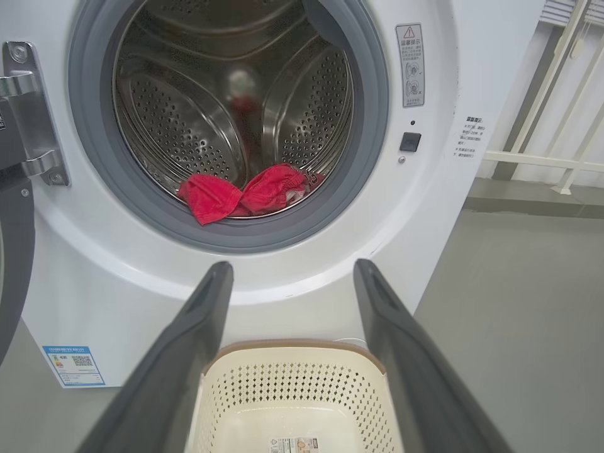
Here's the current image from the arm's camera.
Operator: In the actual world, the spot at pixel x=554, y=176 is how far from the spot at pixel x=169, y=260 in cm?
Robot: 166.0
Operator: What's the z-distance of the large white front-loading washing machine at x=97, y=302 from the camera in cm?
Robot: 38.8
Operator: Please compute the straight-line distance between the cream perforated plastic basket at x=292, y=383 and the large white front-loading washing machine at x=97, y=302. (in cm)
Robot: 34.4
